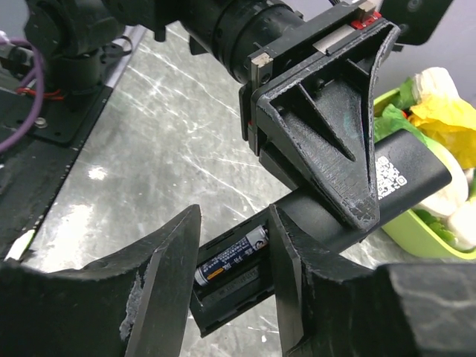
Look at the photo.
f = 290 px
**Question:** Looking at this frame, should the TCP go left to align with the dark battery? Write 1 for yes and 0 for no.
**Answer:** 0

